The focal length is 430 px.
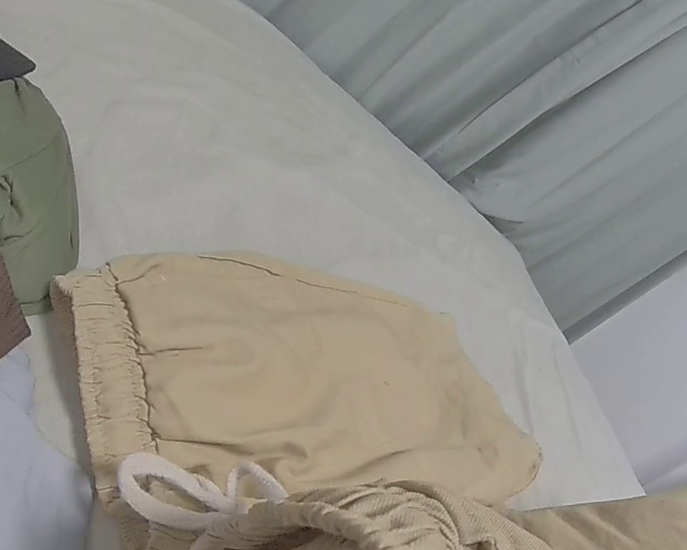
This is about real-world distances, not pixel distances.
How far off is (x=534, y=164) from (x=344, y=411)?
1388 mm

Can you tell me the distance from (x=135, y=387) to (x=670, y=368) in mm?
2292

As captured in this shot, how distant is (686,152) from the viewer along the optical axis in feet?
4.529

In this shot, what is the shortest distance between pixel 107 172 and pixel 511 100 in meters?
1.233

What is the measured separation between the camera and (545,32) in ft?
3.681

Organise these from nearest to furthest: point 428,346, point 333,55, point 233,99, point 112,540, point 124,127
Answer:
point 112,540 → point 124,127 → point 428,346 → point 233,99 → point 333,55

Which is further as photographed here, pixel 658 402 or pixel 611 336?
pixel 611 336

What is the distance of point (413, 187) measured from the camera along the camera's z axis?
3.215ft

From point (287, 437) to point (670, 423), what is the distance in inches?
86.59

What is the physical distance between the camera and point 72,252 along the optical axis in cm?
22.8

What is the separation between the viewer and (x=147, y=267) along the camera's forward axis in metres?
0.241

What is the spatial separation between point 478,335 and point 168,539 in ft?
1.894

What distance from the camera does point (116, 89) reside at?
370 millimetres

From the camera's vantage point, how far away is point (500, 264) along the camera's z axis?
1.205 m

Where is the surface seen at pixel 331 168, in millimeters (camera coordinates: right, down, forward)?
(-20, -156, 646)

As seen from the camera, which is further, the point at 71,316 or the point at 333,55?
the point at 333,55

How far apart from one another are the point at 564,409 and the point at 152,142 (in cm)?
80.9

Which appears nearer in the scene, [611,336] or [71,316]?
[71,316]

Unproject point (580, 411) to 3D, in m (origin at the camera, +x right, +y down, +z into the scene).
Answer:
(0.540, 0.301, 0.856)

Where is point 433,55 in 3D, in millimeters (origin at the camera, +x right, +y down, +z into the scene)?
(230, -625, 1164)

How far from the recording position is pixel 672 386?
1666 millimetres

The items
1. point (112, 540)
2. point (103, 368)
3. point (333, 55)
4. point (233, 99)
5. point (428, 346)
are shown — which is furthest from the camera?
point (333, 55)

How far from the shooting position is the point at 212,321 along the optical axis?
0.239m
